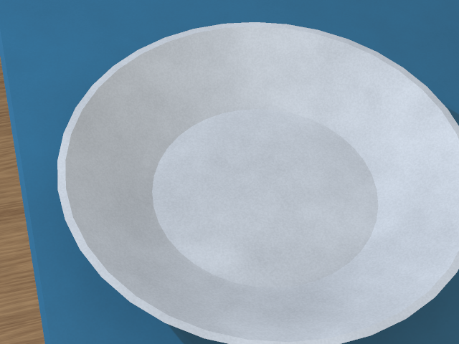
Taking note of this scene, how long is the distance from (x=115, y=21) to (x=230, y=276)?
15.6 centimetres

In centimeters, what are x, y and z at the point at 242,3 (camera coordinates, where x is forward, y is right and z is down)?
(42.1, 0.6, -8.4)

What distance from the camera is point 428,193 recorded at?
0.331 m

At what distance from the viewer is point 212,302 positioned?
0.296m

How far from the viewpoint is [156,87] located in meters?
0.359

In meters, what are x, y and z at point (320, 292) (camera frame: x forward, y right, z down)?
(0.307, 0.033, 0.044)

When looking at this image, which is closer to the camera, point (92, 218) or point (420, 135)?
point (92, 218)

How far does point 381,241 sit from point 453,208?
1.19 inches

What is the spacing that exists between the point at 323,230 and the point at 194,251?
52 millimetres

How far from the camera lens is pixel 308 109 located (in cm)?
36.8

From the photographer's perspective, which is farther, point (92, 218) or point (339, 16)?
point (339, 16)

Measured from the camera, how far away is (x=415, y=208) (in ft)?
1.080

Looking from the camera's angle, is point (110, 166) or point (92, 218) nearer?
point (92, 218)

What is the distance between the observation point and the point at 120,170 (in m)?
0.334

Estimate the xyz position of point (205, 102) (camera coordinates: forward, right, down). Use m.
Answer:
(0.366, -0.010, -0.030)

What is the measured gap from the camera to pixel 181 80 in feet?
1.195

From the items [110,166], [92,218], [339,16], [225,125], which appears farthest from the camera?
[339,16]

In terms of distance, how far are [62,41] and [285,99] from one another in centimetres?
11.1

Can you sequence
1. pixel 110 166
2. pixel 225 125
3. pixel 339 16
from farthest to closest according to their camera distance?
pixel 339 16 → pixel 225 125 → pixel 110 166

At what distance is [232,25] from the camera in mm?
375

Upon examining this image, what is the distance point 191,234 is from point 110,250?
0.121ft

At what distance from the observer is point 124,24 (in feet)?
1.332

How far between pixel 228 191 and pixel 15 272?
999 millimetres
